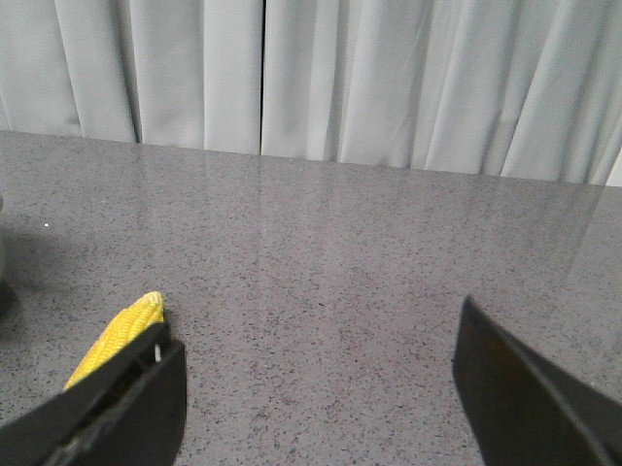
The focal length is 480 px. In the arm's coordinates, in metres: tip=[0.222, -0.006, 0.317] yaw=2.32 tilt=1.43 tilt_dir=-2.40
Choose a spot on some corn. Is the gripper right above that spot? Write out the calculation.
Corn: at (146, 311)
Where the gripper would land: below the image
Offset right in the image ~ -0.125 m
Offset up in the image ~ 0.212 m
Image right, in the arm's axes = (cos(yaw), sin(yaw)) = (cos(2.32), sin(2.32)) = (-0.681, 0.732)
Image up, in the arm's axes = (-sin(yaw), cos(yaw)) = (-0.732, -0.681)
Move = offset right * image right + offset up * image up = -0.125 * (-0.681, 0.732) + 0.212 * (-0.732, -0.681) = (-0.070, -0.236) m
Goal = tip + move = (0.222, -0.006) + (-0.070, -0.236) = (0.152, -0.242) m
Length of the move = sqrt((-0.070)**2 + (-0.236)**2) = 0.246 m
Lined up (within 0.02 m)? 0.246 >= 0.02, so no
